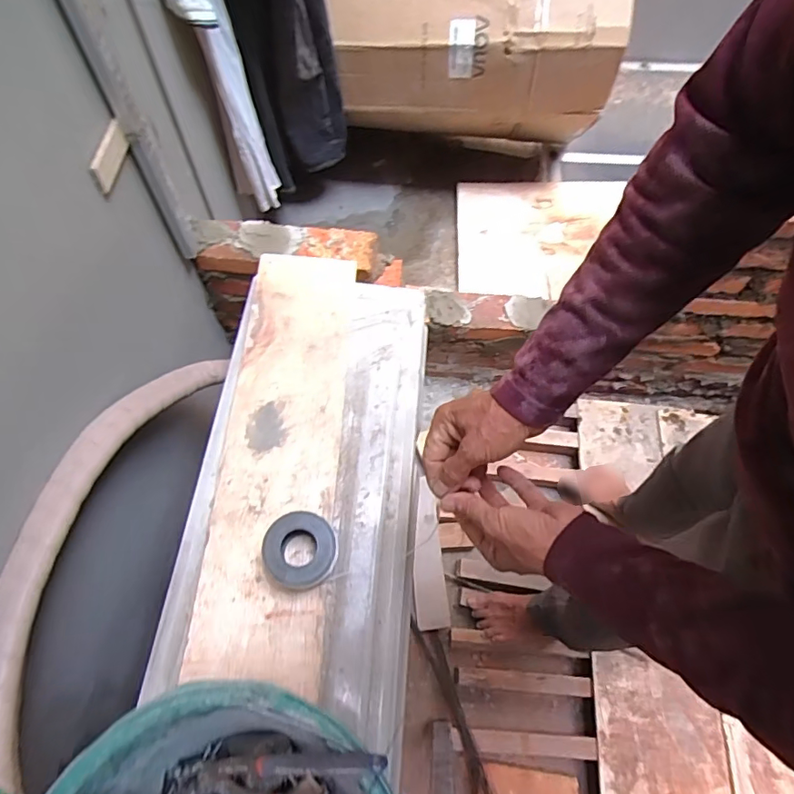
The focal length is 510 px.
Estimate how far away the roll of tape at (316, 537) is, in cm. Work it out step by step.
Edge pixels: (299, 511), (299, 591)
True span ≈ 9.5 cm
Apparent span = 591 - 511 = 80 px
Depth = focal length * true span / apparent span = 510 * 9.5 / 80 = 60.6 cm
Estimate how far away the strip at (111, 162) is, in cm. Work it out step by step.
Edge pixels: (113, 119), (106, 196)
True span ≈ 10.9 cm
Apparent span = sqrt((113 - 106)^2 + (196 - 119)^2) = 77 px
Depth = focal length * true span / apparent span = 510 * 10.9 / 77 = 72.2 cm
